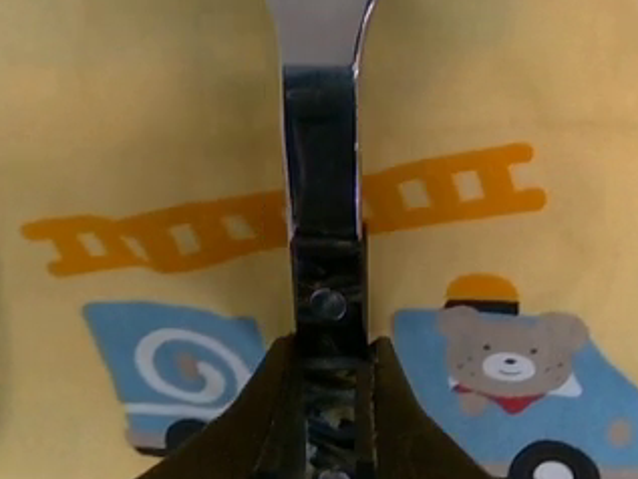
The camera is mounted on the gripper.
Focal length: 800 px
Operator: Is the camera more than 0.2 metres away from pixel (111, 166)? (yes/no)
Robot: no
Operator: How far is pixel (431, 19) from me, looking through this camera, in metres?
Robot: 0.117 metres
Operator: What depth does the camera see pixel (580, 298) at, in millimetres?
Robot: 141 millimetres
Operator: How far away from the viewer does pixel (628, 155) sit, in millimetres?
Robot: 124 millimetres
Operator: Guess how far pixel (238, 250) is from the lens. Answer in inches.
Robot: 5.8 inches
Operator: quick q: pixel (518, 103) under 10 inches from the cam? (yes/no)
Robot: yes
